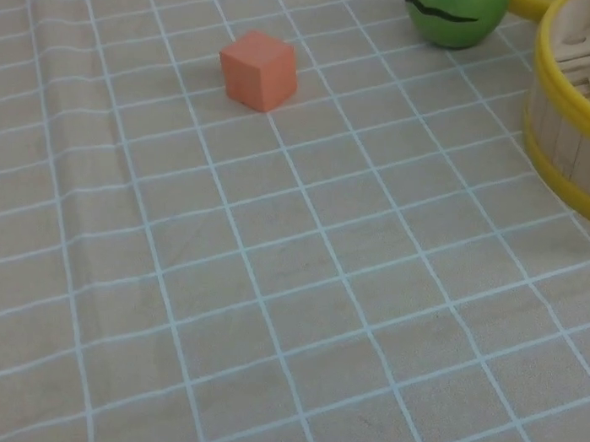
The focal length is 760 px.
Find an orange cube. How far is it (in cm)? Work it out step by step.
Pixel: (257, 58)
Opposite edges: (253, 30), (266, 111)
Apparent size = sqrt((266 - 253)^2 + (111 - 30)^2) = 82 px
Real size ≈ 5.5 cm
Distance from the camera = focal length * real size / apparent size = 760 * 5.5 / 82 = 51.0 cm
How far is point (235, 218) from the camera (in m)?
0.451
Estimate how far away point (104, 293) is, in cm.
41.2
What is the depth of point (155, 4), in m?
0.610
